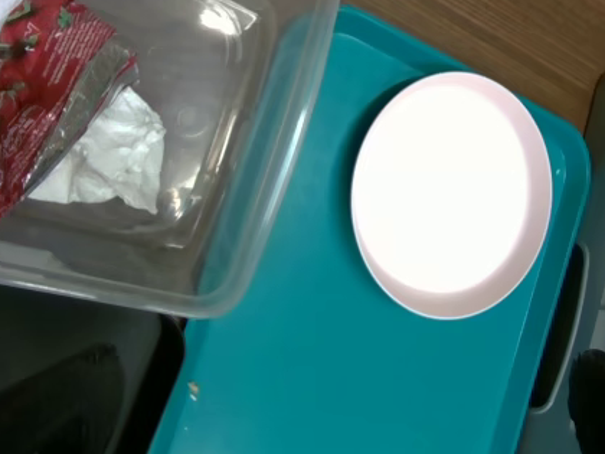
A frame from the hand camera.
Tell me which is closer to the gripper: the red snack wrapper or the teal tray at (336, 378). the red snack wrapper
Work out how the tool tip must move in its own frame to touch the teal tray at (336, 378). 10 mm left, 199 mm down, 184 mm forward
